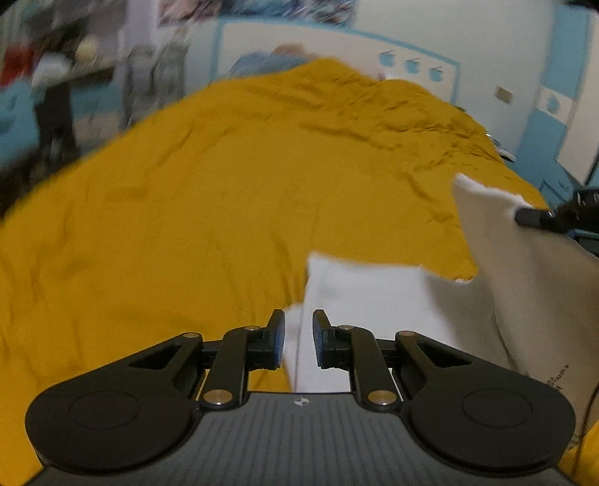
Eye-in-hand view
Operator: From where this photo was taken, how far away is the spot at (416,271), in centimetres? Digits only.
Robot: 33.8
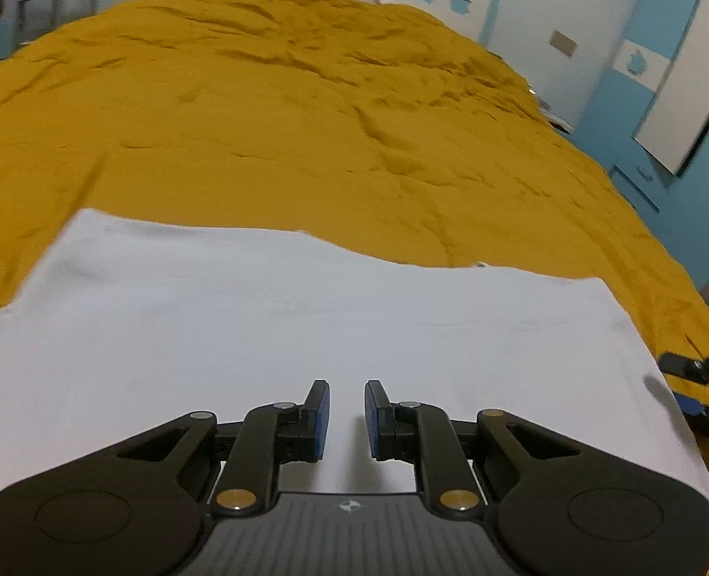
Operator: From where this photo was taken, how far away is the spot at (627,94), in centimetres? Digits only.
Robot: 129.4
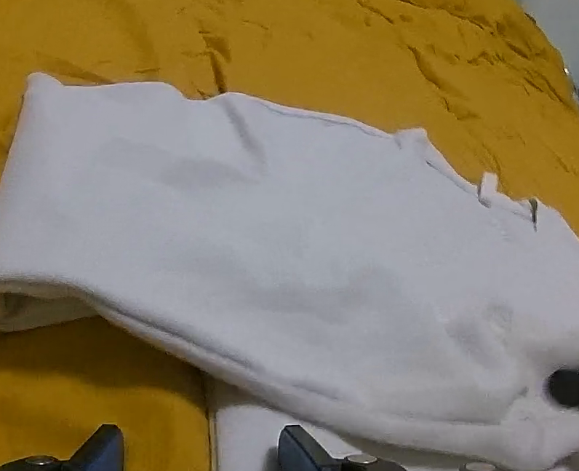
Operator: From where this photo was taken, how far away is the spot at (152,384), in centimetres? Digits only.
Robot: 17.7
